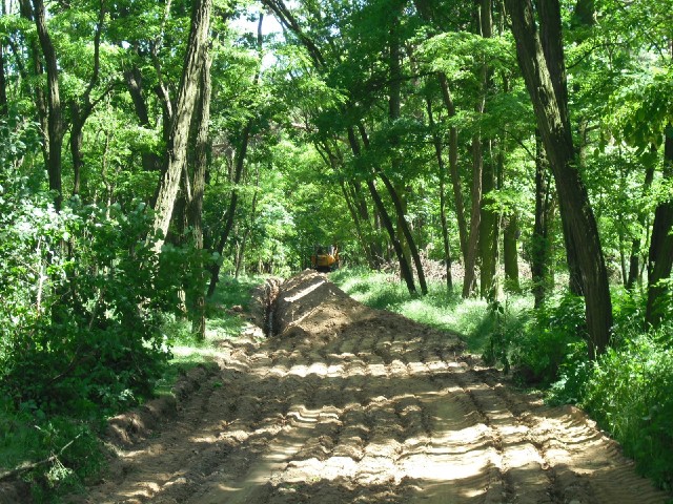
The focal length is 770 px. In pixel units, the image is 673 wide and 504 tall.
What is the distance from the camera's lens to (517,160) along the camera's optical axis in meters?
23.7

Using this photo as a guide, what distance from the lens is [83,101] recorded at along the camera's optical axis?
77.9ft

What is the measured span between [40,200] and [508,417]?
21.2ft

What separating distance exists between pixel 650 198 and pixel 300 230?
50301mm

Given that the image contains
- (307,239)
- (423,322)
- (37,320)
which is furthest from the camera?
(307,239)

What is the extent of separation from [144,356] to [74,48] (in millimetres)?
11090

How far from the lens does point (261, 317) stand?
26.8m

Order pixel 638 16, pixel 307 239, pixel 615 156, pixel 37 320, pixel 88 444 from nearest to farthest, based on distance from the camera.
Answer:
pixel 88 444 < pixel 37 320 < pixel 638 16 < pixel 615 156 < pixel 307 239

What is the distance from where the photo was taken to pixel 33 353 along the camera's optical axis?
9195mm

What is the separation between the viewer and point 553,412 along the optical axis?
31.9ft

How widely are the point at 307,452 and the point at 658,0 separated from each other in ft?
27.1

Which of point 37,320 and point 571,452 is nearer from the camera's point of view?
point 571,452

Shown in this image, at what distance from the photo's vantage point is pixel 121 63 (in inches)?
800

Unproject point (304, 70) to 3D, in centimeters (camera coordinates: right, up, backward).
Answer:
(-87, 489, -2084)

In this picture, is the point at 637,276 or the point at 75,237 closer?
the point at 75,237

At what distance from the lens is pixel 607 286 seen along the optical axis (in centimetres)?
1041

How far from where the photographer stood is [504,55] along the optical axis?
1634 centimetres

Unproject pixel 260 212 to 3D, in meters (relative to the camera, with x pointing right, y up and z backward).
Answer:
(-4.39, 2.27, -44.53)

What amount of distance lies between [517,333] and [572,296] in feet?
4.28

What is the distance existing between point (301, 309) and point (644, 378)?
1741cm

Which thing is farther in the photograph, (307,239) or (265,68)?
(307,239)

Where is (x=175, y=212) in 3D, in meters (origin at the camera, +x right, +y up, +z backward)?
(-5.28, 1.29, -25.27)

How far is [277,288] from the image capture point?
4362 centimetres
